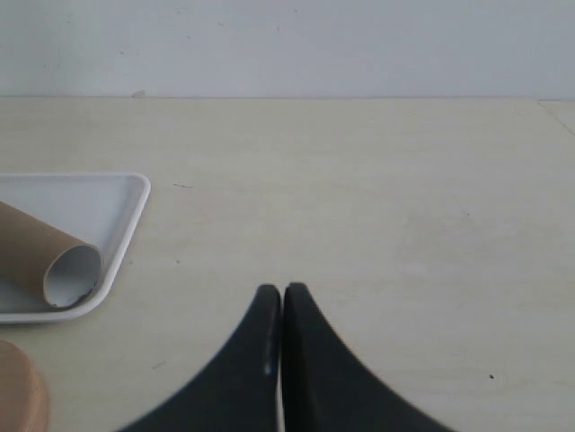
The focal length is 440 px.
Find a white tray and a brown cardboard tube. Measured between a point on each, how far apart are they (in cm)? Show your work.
White tray: pixel (94, 206), depth: about 44.3 cm
Brown cardboard tube: pixel (48, 263), depth: about 31.7 cm
Offset in the image plane: about 4.3 cm
Depth offset = 44.3 - 31.7 = 12.6 cm
Straight-line distance = sqrt(offset in the image plane^2 + depth offset^2) = sqrt(4.3^2 + 12.6^2) = 13.3 cm
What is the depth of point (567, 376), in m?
0.289
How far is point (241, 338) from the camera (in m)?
0.087
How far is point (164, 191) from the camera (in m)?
0.468
